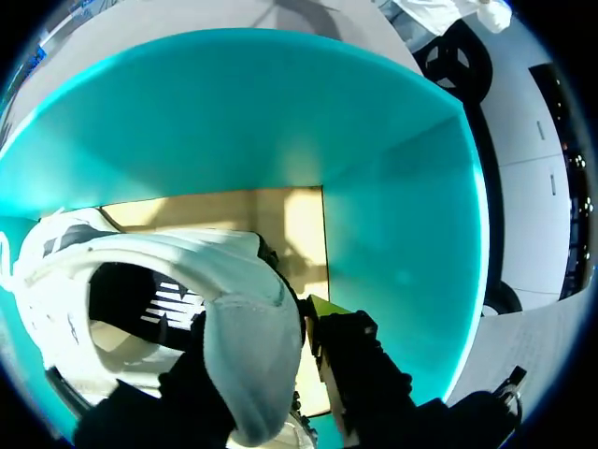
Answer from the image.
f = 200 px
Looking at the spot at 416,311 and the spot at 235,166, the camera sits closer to the spot at 416,311.
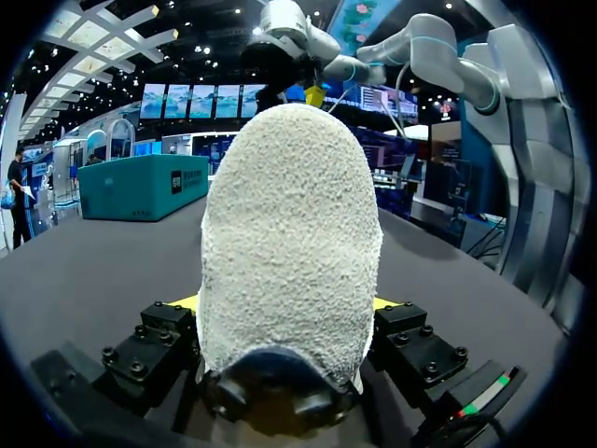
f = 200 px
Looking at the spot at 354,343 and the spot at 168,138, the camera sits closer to the spot at 354,343.
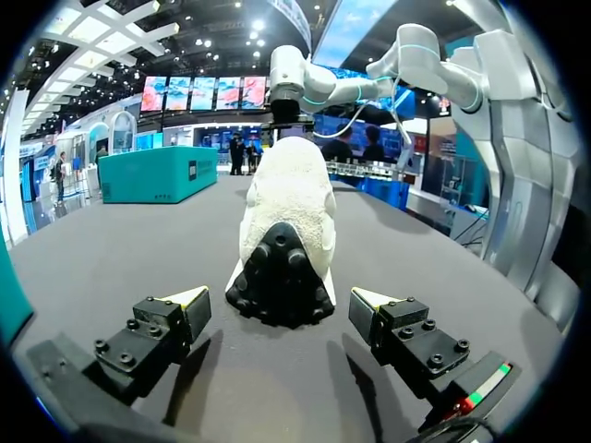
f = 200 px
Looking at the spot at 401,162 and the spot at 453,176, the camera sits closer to the spot at 453,176.
